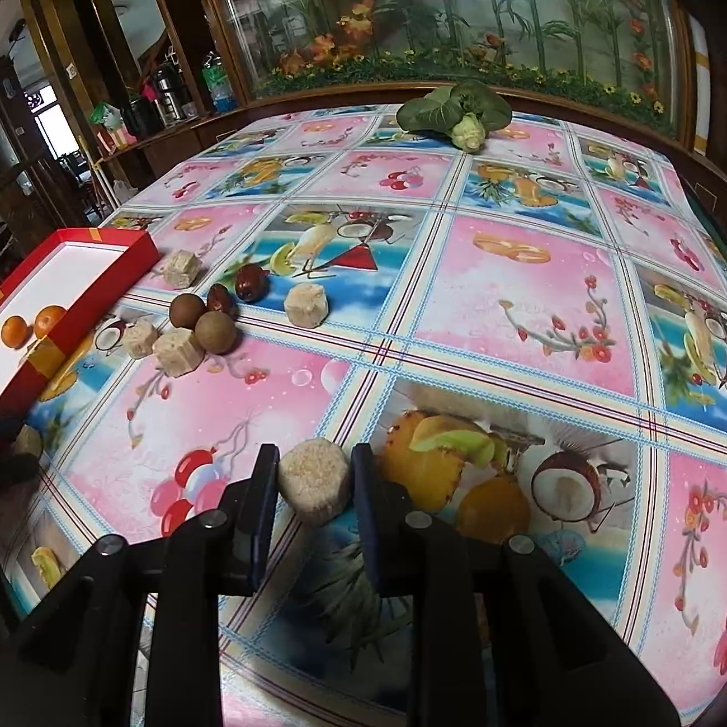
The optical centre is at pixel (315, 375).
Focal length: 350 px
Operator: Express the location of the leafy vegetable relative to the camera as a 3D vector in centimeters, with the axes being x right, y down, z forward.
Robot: [16.2, -28.4, 28.4]
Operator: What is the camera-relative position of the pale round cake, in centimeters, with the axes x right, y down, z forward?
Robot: [0.1, 3.6, 10.1]
